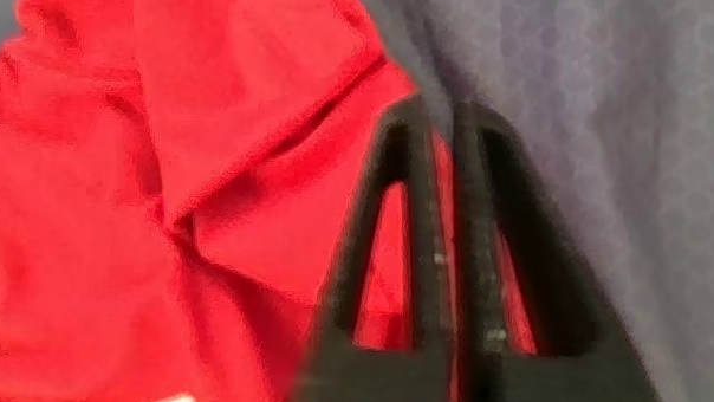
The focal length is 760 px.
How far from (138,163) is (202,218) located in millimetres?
31

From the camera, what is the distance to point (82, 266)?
0.772 feet

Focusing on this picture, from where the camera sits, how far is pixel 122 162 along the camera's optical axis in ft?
0.76

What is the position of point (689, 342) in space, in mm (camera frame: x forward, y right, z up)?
(204, 89, -37)

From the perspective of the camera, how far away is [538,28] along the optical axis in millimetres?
211

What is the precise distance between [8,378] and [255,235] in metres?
0.10

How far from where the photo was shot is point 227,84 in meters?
0.22

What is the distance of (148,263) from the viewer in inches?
8.94

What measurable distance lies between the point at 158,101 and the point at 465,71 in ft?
0.29

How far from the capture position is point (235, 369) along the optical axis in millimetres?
225

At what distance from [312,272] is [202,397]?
2.09 inches

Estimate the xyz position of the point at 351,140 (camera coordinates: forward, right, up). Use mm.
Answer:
(208, -1, 17)

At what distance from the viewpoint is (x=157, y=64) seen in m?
0.21

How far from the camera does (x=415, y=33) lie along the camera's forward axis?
8.79 inches

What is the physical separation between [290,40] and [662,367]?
0.448ft

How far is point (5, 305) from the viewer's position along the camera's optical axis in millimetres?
241

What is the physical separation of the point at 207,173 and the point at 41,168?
65 mm

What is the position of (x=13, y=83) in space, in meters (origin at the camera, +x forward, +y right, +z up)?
(0.238, -0.108, 0.037)
